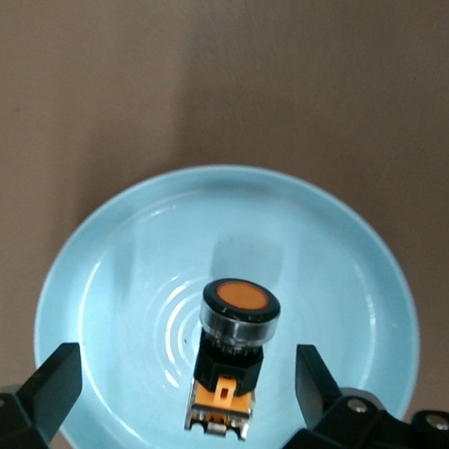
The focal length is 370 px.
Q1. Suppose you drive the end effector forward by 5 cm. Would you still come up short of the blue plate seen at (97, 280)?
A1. no

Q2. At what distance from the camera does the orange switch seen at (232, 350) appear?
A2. Relative to the camera, the orange switch seen at (232, 350) sits at a depth of 15.4 cm.

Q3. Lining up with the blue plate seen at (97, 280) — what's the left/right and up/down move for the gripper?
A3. In its own frame, the gripper should go toward the blue plate seen at (97, 280) by 4.8 cm to the left and 3.3 cm up.

